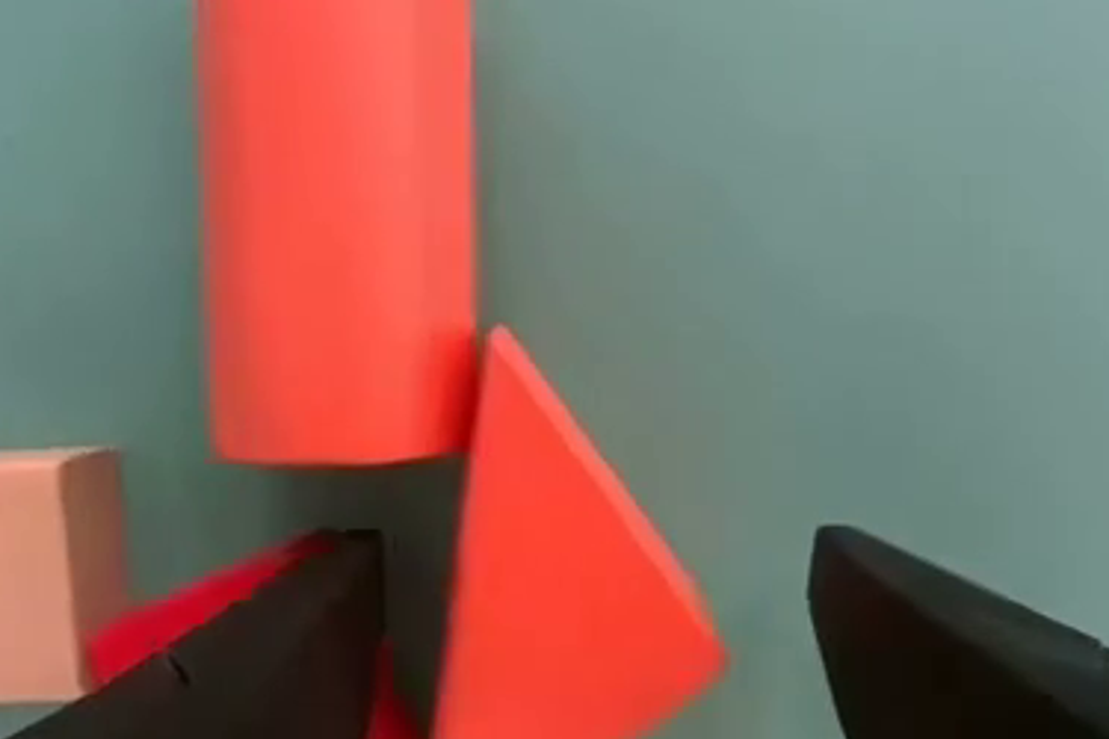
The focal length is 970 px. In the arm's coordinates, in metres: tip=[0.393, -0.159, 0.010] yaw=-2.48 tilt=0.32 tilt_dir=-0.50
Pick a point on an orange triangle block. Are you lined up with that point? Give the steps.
Orange triangle block: at (551, 601)
Spot straight below the gripper: (623, 579)
Offset right in the picture ≈ -0.006 m
Offset up in the picture ≈ 0.000 m
Picture right, in the arm's axes = (cos(yaw), sin(yaw)) = (cos(-2.48), sin(-2.48)) = (-0.789, -0.614)
Picture up, in the arm's axes = (-sin(yaw), cos(yaw)) = (0.614, -0.789)
Move = offset right * picture right + offset up * picture up = -0.006 * (-0.789, -0.614) + 0.000 * (0.614, -0.789) = (0.005, 0.004) m
Goal = tip + move = (0.393, -0.159) + (0.005, 0.004) = (0.398, -0.155) m
Length of the move = sqrt(0.005^2 + 0.004^2) = 0.006 m
Lined up (within 0.02 m)? 0.006 < 0.02, so yes
